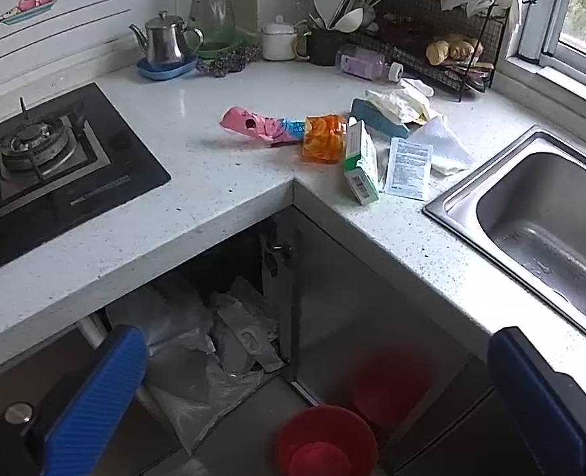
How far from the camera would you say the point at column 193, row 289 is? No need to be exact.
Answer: roughly 85 cm
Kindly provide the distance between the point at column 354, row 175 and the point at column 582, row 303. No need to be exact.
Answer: roughly 54 cm
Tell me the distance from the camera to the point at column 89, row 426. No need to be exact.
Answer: roughly 8 cm
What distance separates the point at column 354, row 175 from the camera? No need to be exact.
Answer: roughly 47 cm
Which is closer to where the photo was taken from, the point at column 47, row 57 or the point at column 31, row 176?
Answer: the point at column 31, row 176
